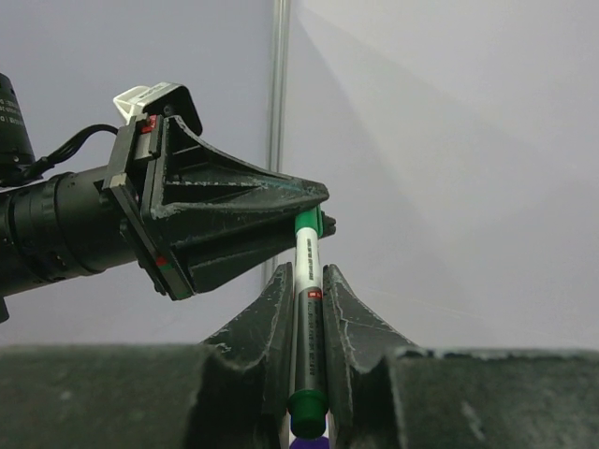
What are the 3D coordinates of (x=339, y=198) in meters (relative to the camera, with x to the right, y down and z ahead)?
(0.092, -0.059, 0.925)

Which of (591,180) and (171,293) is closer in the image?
(171,293)

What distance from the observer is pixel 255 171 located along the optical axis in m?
0.216

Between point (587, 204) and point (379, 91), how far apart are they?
17.20 inches

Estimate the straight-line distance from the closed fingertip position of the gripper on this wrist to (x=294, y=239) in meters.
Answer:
0.057

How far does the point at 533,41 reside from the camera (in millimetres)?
650

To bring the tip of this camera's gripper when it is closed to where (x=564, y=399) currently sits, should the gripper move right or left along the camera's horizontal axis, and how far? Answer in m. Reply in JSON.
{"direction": "right", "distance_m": 0.017}

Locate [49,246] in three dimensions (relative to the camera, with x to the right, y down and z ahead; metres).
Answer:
(-0.127, 0.011, 0.209)

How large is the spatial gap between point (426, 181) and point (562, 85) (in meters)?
0.272

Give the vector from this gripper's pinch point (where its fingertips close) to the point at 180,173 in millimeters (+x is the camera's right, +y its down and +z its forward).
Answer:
(-66, -44, 66)

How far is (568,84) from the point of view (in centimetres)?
62.4

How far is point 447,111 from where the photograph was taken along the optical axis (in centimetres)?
75.0

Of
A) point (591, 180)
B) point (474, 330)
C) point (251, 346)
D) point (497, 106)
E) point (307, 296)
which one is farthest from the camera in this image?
point (474, 330)

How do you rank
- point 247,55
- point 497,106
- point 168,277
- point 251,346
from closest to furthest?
1. point 251,346
2. point 168,277
3. point 497,106
4. point 247,55

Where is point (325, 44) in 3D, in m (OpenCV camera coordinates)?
(0.059, -0.408, 0.914)

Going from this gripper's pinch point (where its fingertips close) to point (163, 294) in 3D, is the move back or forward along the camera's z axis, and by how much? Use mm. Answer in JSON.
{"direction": "forward", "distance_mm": 63}

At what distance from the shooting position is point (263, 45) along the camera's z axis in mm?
997

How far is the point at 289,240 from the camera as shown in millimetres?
206

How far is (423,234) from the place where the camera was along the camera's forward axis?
2.637 ft

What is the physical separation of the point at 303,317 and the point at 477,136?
27.75 inches

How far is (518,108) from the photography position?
2.206 ft

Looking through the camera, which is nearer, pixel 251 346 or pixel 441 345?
pixel 251 346

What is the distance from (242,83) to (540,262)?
73.4 cm

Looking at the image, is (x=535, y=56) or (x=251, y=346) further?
(x=535, y=56)

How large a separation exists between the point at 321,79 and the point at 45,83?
55.6cm

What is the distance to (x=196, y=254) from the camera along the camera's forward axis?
0.203 metres

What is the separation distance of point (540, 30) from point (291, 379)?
2.487 feet
